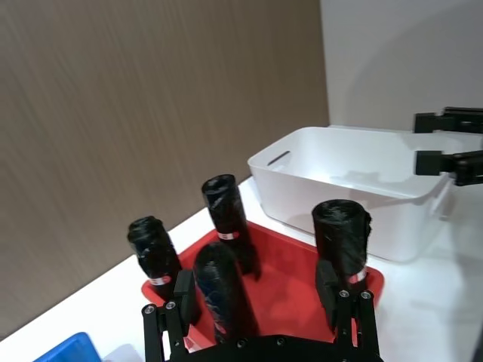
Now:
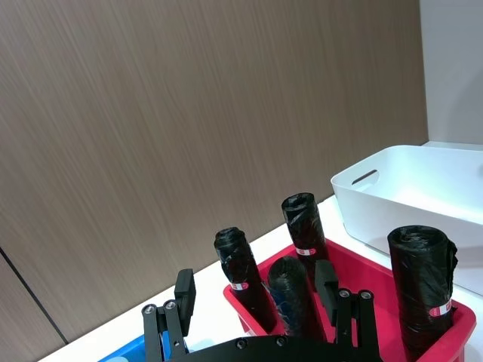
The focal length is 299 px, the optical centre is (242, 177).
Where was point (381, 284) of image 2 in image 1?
[302, 260]
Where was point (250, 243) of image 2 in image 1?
[169, 232]
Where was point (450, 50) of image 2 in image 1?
[347, 41]
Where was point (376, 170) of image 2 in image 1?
[289, 151]
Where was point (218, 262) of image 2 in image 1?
[133, 256]
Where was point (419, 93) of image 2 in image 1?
[322, 79]
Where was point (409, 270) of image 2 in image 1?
[332, 243]
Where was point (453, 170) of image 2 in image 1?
[354, 148]
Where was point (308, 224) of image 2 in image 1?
[230, 207]
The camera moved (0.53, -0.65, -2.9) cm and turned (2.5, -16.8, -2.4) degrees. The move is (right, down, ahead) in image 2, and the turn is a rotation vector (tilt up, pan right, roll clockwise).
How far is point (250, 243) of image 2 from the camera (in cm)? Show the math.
Match in image 1: (169, 232)
Lens distortion: small
With the camera's turn undone = (169, 232) rotated by (-2.5, 16.8, 2.4) degrees = (255, 243)
Parallax in x = 255 - 250 = 5 px, too small to triangulate
Estimated depth ≈ 64.4 cm
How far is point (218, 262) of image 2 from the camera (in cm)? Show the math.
Match in image 1: (133, 256)
Lens distortion: small
With the camera's turn undone = (133, 256) rotated by (-2.5, 16.8, 2.4) degrees = (221, 262)
Parallax in x = 221 - 218 = 3 px, too small to triangulate
Estimated depth ≈ 61.5 cm
